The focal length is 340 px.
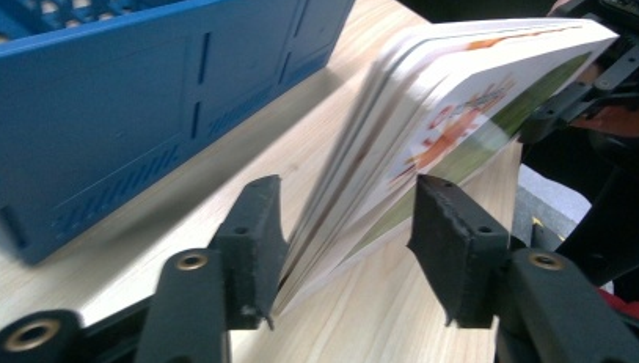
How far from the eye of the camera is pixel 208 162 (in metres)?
0.19

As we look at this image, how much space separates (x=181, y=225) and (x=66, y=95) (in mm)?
82

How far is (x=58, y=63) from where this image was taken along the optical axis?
8.6 centimetres

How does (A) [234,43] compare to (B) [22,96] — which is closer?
(B) [22,96]

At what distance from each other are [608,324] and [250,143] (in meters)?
0.19

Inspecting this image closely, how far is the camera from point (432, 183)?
0.312ft

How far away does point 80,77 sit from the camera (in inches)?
3.70

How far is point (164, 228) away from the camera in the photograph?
6.19 inches

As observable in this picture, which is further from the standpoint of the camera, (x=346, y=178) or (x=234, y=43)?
(x=234, y=43)

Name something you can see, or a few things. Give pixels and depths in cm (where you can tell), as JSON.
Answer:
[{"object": "file holder", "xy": [101, 110], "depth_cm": 10.8}, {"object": "book", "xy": [456, 95]}]

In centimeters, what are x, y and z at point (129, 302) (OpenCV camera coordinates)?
(-7.6, 4.8, 13.4)

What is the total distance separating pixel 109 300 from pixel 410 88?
0.14 m

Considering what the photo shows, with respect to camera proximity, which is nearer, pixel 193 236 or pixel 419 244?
pixel 419 244

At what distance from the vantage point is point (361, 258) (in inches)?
7.29

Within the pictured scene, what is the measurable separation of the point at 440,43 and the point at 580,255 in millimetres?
481

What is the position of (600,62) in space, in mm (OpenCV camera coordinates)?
(181, -77, 219)

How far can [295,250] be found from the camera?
100mm

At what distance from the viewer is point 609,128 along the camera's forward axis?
0.896 feet
